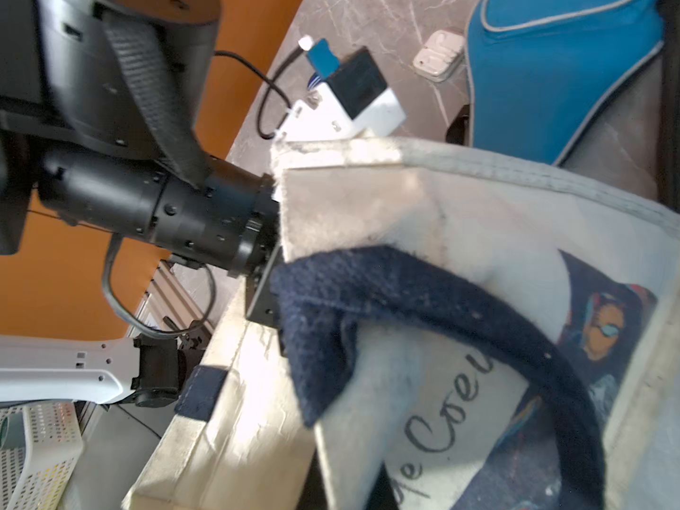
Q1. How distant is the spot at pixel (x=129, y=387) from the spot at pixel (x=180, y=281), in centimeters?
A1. Approximately 29.2 centimeters.

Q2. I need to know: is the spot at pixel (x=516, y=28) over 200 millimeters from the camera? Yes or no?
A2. Yes.

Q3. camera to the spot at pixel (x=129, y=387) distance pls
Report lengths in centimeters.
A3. Approximately 41.6 centimeters.

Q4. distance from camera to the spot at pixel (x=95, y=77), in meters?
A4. Approximately 0.110 meters.

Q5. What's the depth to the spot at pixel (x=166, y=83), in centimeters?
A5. Approximately 11.5 centimeters.

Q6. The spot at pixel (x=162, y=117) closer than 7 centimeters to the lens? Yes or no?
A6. No.

